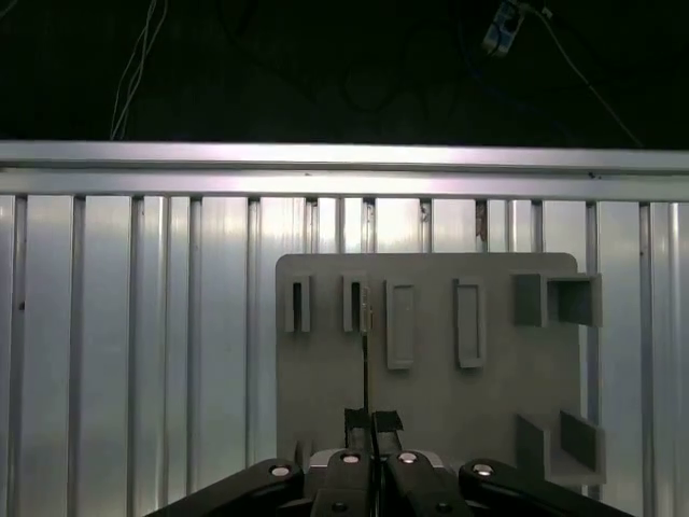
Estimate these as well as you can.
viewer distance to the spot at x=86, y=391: 11.3 inches
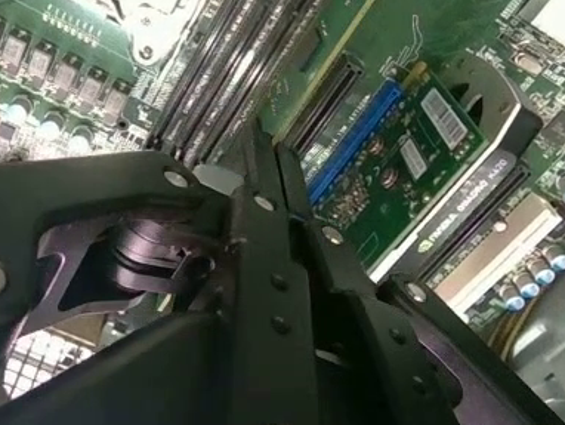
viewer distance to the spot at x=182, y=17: 8.0 inches
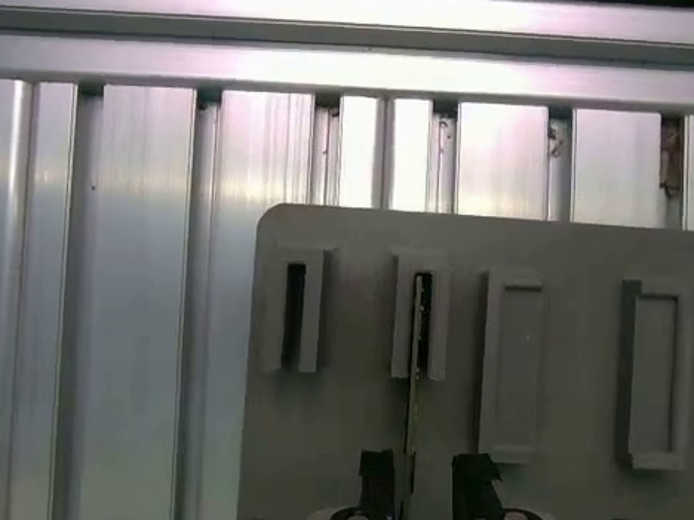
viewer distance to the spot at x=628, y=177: 7.7 inches
